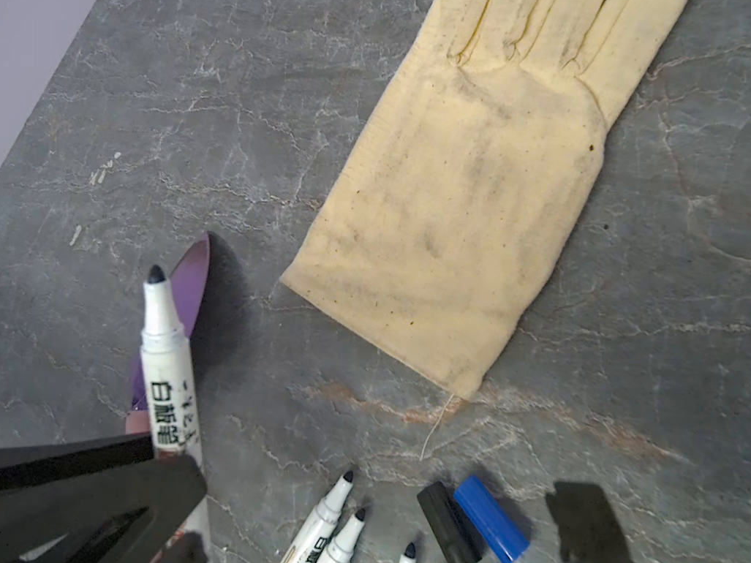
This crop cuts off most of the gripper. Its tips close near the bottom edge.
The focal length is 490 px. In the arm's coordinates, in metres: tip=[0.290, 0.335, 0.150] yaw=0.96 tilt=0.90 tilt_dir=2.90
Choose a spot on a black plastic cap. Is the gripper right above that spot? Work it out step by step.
Black plastic cap: pixel (453, 530)
Going straight down, the gripper lands at: (519, 509)
Offset right in the picture ≈ -0.026 m
Offset up in the picture ≈ -0.008 m
Picture right, in the arm's axes = (cos(yaw), sin(yaw)) = (cos(0.96), sin(0.96)) = (0.574, 0.819)
Picture up, in the arm's axes = (-sin(yaw), cos(yaw)) = (-0.819, 0.574)
Move = offset right × picture right + offset up × picture up = -0.026 × (0.574, 0.819) + (-0.008) × (-0.819, 0.574) = (-0.008, -0.026) m
New position = tip + move = (0.290, 0.335) + (-0.008, -0.026) = (0.282, 0.309) m
Distance to move = √((-0.008)² + (-0.026)²) = 0.027 m
Lined up (within 0.02 m)? 0.027 ≥ 0.02, so no
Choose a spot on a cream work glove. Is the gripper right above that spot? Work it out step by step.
Cream work glove: pixel (449, 213)
Going straight down, the gripper lands at: (519, 509)
Offset right in the picture ≈ -0.021 m
Offset up in the picture ≈ 0.133 m
Picture right, in the arm's axes = (cos(yaw), sin(yaw)) = (cos(0.96), sin(0.96)) = (0.574, 0.819)
Picture up, in the arm's axes = (-sin(yaw), cos(yaw)) = (-0.819, 0.574)
Move = offset right × picture right + offset up × picture up = -0.021 × (0.574, 0.819) + 0.133 × (-0.819, 0.574) = (-0.121, 0.059) m
New position = tip + move = (0.290, 0.335) + (-0.121, 0.059) = (0.169, 0.394) m
Distance to move = √((-0.121)² + 0.059²) = 0.135 m
Lined up (within 0.02 m)? 0.135 ≥ 0.02, so no
